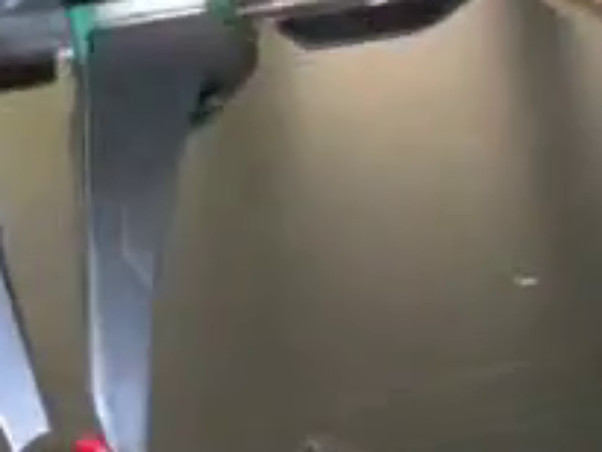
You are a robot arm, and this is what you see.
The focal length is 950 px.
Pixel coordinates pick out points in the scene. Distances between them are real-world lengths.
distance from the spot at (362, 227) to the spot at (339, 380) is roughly 7 cm
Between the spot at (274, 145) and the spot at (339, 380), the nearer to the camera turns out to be the spot at (339, 380).
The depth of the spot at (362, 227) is 30 cm.
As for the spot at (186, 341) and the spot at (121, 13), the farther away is the spot at (186, 341).
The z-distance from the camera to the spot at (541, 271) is 30 cm.
